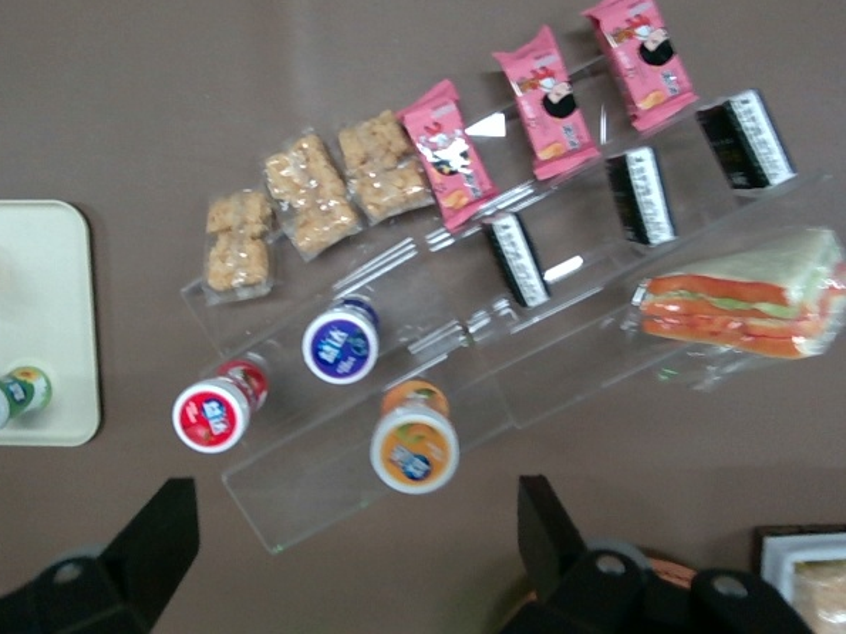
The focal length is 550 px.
the snack rack seen at x=505, y=337 distance along gripper axis (cm) = 41.4
the snack rack seen at x=505, y=337 offset from gripper (L/R) (cm; count right as positive) = 12.0
